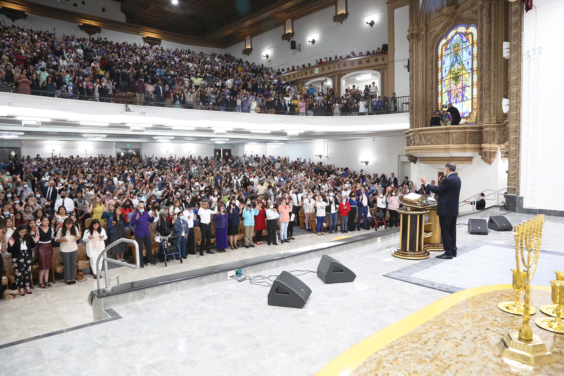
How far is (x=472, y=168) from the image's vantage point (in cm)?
1363

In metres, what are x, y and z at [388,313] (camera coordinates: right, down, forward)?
(1.14, 1.34, 3.78)

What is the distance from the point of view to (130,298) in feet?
14.0

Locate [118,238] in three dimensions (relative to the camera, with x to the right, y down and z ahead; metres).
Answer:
(-3.74, 1.15, 8.05)

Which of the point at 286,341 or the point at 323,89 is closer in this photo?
the point at 286,341

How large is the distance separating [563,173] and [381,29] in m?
13.2

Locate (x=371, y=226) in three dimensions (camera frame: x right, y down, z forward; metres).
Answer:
(3.19, 1.35, 12.50)

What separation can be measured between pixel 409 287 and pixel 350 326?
1385 mm

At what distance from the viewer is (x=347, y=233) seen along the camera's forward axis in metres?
11.6

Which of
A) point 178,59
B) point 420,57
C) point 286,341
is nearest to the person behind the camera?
point 286,341

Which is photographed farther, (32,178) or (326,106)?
(326,106)

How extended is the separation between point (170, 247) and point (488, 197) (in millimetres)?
11430

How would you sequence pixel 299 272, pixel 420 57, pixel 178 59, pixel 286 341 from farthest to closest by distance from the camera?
pixel 178 59 > pixel 420 57 > pixel 299 272 > pixel 286 341

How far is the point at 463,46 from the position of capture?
563 inches

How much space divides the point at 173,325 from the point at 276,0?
24.4 metres

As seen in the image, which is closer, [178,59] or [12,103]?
[12,103]

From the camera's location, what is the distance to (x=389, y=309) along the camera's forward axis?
12.7 ft

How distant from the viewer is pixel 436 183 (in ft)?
55.0

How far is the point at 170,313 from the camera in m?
3.96

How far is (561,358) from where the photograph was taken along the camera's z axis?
7.15 ft

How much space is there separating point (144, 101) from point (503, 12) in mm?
13207

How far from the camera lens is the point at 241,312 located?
12.8 feet

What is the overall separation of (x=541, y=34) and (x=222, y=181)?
1132 cm
